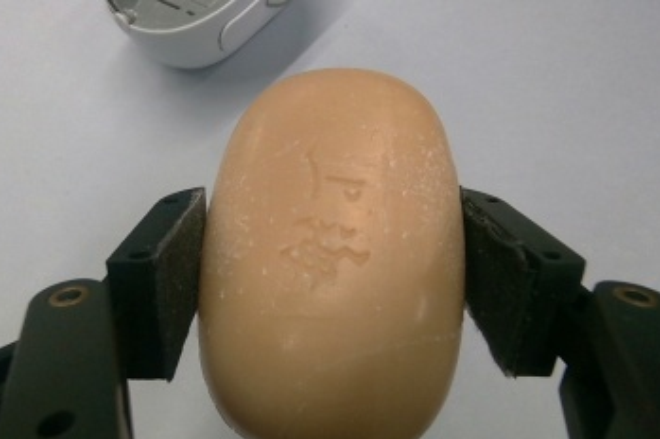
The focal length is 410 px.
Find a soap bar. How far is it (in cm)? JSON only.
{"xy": [331, 267], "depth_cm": 7.7}
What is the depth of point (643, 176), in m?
0.219
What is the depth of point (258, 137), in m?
0.094
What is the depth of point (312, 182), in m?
0.083
